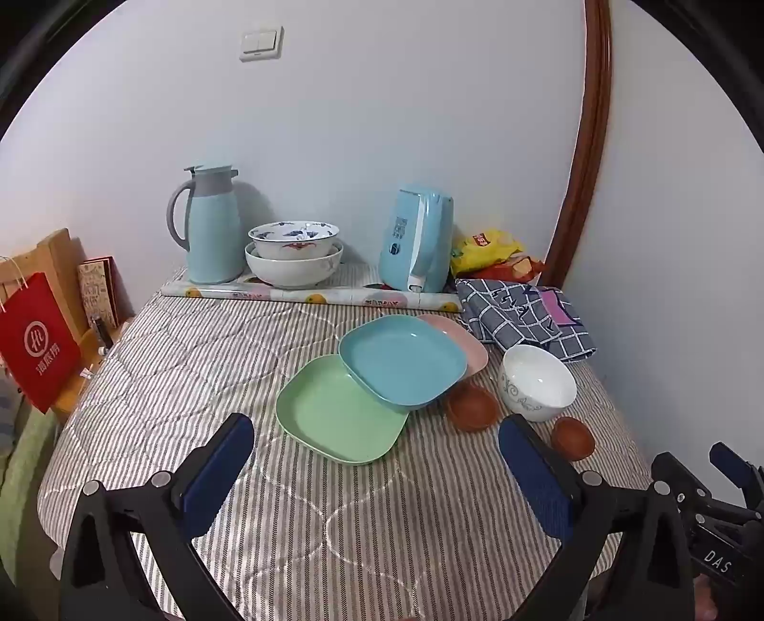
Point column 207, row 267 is 4cm above the table.
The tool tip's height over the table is 18cm.
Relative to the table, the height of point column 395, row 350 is 4cm.
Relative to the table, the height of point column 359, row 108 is 36cm.
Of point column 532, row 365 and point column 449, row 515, point column 532, row 365 is higher.
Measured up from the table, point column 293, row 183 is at 18cm.
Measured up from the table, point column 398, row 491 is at 0cm.
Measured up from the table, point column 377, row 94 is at 40cm.
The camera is 29cm above the table.
